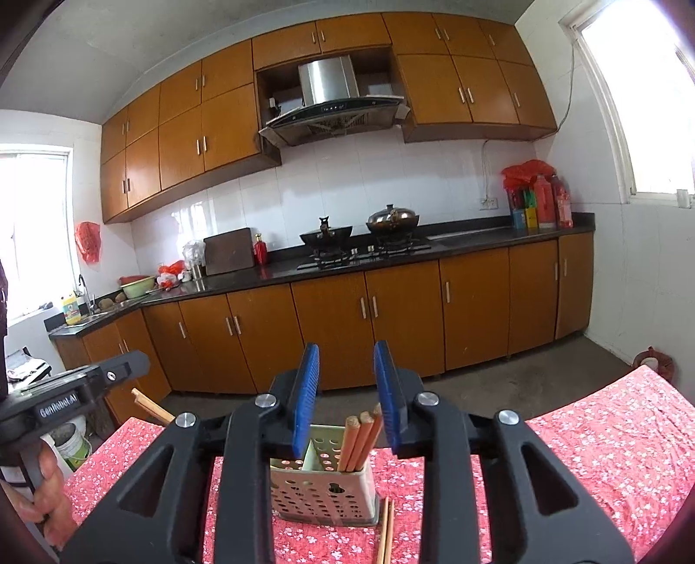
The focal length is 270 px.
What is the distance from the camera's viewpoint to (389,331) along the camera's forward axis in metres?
1.365

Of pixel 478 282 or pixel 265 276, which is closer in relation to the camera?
pixel 478 282

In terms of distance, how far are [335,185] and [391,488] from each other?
1.757 m

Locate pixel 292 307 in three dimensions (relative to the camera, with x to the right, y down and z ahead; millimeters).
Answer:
(-284, 134, 1360)

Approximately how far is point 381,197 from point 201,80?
1.583 m

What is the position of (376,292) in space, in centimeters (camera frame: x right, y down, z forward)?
(14.4, 5.3, 132.1)

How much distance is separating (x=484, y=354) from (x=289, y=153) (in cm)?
183.7

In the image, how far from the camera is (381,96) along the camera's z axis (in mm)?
1195

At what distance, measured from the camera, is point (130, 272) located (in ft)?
6.158

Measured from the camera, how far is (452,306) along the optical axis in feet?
4.323

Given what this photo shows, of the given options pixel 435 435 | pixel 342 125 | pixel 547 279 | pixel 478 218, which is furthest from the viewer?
pixel 478 218

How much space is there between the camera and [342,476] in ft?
0.622

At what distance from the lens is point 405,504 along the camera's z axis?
24.8 cm

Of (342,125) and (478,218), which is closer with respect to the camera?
(342,125)

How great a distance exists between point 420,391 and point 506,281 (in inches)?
56.93

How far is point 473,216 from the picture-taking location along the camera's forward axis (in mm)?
1740

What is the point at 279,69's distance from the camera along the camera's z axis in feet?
4.268
